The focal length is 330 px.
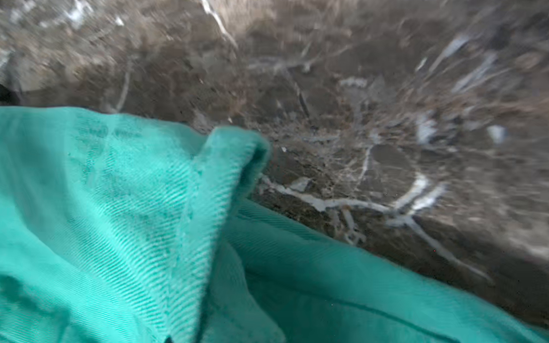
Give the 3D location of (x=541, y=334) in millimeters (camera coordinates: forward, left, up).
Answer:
(177, -109, -64)

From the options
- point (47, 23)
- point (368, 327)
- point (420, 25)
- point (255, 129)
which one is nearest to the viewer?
point (368, 327)

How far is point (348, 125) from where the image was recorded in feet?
0.74

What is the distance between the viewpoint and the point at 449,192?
0.21m

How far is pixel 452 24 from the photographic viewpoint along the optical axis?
0.693 feet

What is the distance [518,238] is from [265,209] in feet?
0.41

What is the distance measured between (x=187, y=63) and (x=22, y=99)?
8.50 inches

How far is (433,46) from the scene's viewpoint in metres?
0.21

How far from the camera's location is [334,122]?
0.748ft

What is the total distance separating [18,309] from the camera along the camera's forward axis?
249 mm

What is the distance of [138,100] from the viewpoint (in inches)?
10.61

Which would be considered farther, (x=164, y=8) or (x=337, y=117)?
(x=164, y=8)

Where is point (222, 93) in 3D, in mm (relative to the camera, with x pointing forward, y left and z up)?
(253, 41, 56)

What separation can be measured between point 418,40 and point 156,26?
0.19m

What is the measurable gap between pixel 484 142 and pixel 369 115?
56 mm

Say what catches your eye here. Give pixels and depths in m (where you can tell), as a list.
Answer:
- pants (83, 237)
- table (391, 83): 0.219 m

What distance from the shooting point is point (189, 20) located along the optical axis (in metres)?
0.26

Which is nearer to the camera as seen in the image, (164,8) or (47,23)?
(164,8)
